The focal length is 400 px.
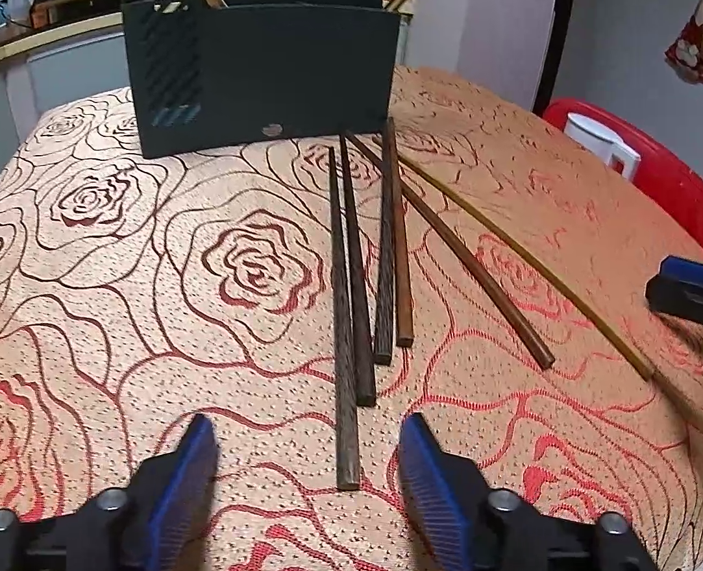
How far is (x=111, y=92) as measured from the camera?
43.0 cm

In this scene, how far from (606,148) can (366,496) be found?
831 mm

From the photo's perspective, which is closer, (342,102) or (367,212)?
(367,212)

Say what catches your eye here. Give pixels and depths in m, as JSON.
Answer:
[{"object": "white jug", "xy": [604, 150], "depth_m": 0.665}, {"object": "pale bamboo chopstick", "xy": [533, 264], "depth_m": 0.222}, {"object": "dark utensil box", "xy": [263, 76], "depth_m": 0.266}]

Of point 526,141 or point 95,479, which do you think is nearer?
point 95,479

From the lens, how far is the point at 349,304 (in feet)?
0.577

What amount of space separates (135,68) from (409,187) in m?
0.213

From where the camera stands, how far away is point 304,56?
268 millimetres

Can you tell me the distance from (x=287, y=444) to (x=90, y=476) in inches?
2.82

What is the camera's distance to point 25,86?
2.420 ft

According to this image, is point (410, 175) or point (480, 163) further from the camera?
point (480, 163)

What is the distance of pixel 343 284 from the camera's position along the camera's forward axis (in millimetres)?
185

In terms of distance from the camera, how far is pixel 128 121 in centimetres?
33.8

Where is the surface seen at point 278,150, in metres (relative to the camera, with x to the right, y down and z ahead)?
(-0.053, -0.104, 0.292)

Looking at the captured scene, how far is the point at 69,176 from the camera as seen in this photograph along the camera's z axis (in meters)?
0.252

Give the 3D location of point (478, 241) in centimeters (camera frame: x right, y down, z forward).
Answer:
(7.7, -2.7, 23.1)

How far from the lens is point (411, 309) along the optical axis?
178 mm

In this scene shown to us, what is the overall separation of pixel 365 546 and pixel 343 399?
5.3 cm
